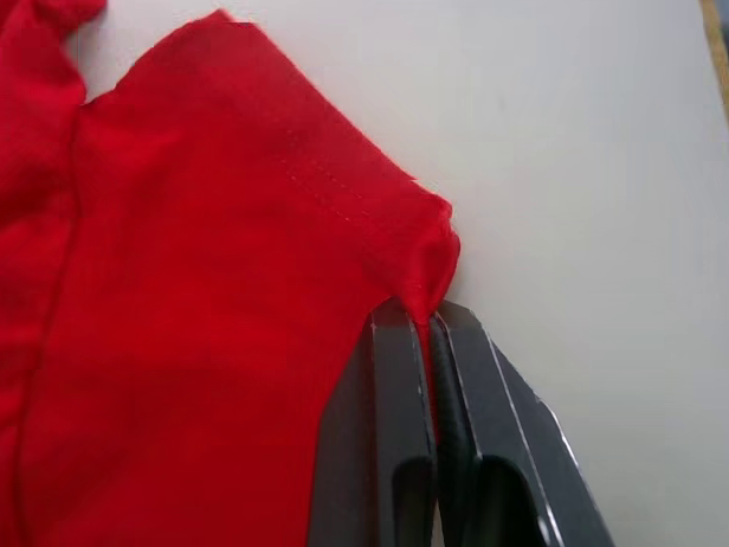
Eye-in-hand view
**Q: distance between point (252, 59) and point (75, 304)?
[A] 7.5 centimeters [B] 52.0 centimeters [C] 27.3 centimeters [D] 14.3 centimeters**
[A] 7.5 centimeters

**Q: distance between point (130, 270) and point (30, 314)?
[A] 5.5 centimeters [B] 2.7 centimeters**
[B] 2.7 centimeters

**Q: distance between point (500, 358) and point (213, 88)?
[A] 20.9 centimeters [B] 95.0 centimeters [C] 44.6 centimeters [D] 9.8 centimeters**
[D] 9.8 centimeters

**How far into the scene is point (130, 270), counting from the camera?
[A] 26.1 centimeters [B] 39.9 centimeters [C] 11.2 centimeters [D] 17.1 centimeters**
[C] 11.2 centimeters

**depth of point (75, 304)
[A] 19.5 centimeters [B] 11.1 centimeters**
[B] 11.1 centimeters

